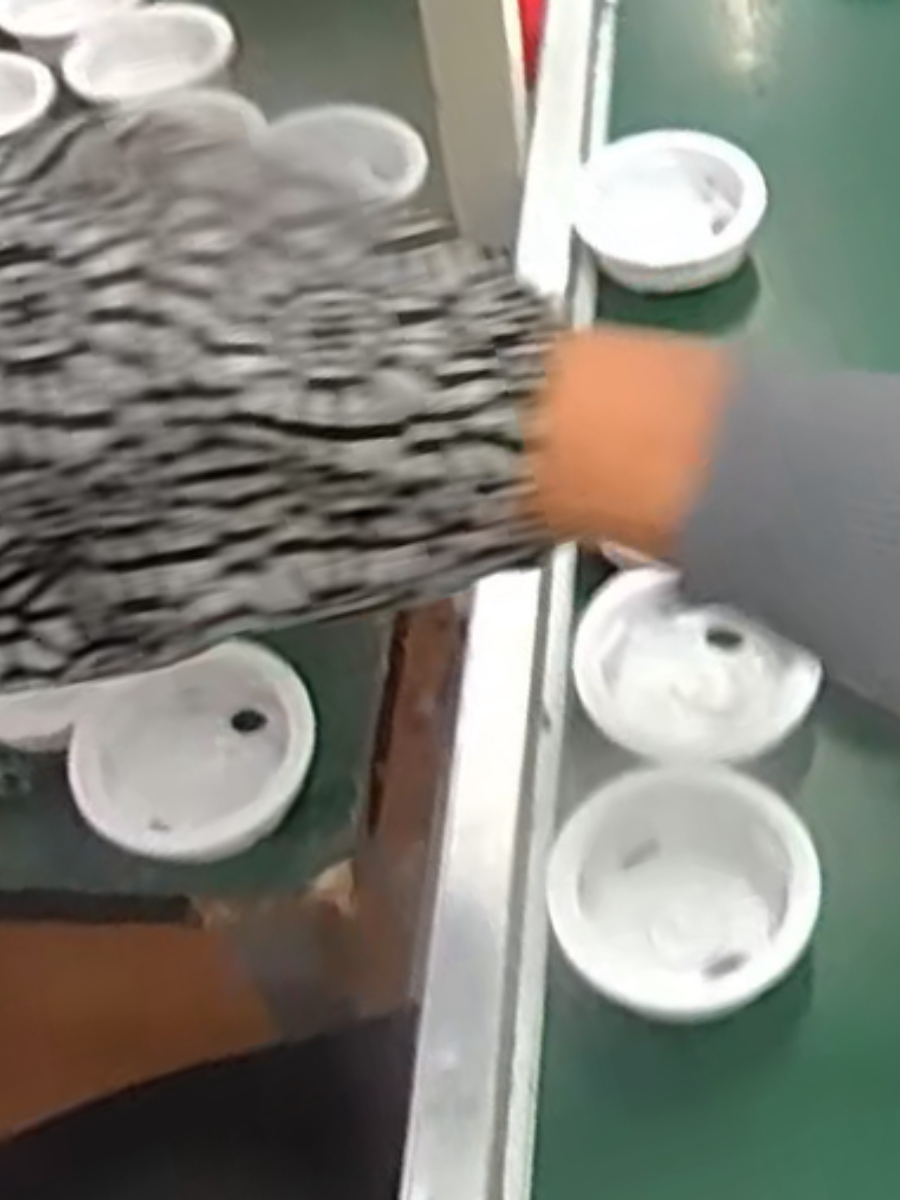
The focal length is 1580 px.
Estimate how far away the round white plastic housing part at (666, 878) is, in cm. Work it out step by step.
Edge pixels: (546, 893), (821, 893)
Real span: about 7.6 cm
Span in pixels = 821 - 546 = 275 px
Depth = focal length * real span / span in pixels = 1580 * 7.6 / 275 = 43.7 cm
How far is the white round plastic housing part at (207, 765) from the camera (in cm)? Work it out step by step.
Edge pixels: (66, 751), (314, 751)
Real span: about 7.8 cm
Span in pixels = 314 - 66 = 248 px
Depth = focal length * real span / span in pixels = 1580 * 7.8 / 248 = 49.7 cm
